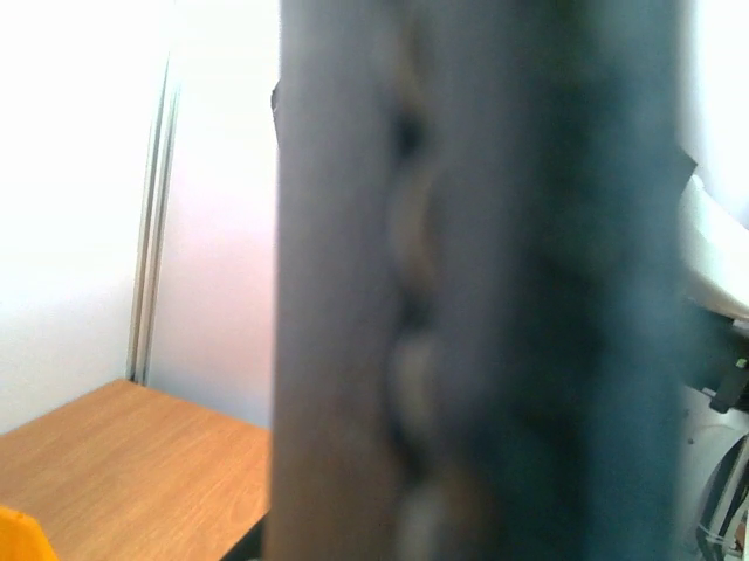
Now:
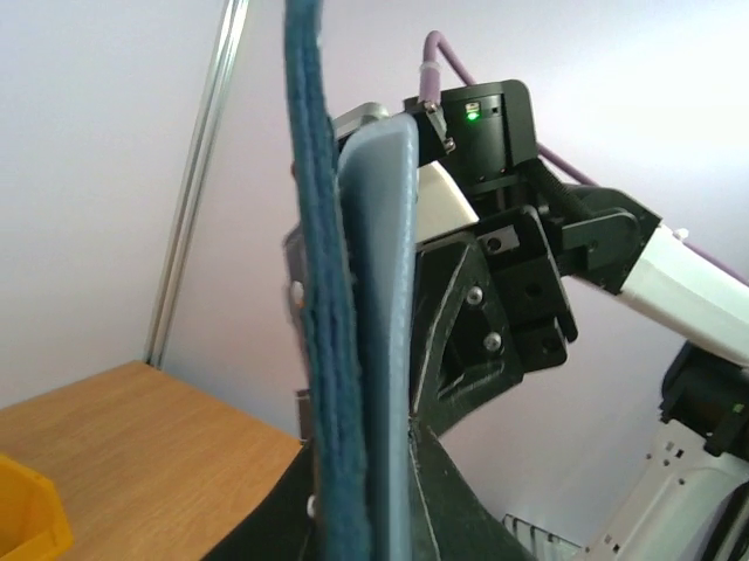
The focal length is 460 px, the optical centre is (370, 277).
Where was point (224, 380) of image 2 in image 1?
[212, 388]
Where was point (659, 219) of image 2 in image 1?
moved
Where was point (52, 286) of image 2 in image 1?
[16, 314]
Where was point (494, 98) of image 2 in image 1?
moved
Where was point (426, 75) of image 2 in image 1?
moved
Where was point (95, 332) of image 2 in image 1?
[70, 355]
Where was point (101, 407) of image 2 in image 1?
[85, 431]
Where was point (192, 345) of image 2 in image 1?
[175, 356]
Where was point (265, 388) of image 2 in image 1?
[254, 391]
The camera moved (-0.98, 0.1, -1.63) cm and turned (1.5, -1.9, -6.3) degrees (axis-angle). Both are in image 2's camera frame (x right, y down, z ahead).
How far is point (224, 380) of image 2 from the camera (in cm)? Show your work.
In image 1: (212, 388)
Lens distortion: small
Without the rotation = (212, 388) rotated by (-1.5, 1.9, 6.3) degrees = (216, 382)
Disparity in x = 216 − 224 = -8 px, too small to triangulate
Depth by eye ≈ 88.4 cm
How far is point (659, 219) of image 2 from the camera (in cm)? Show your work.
In image 1: it moved, so can't triangulate
Depth by eye ≈ 28.7 cm
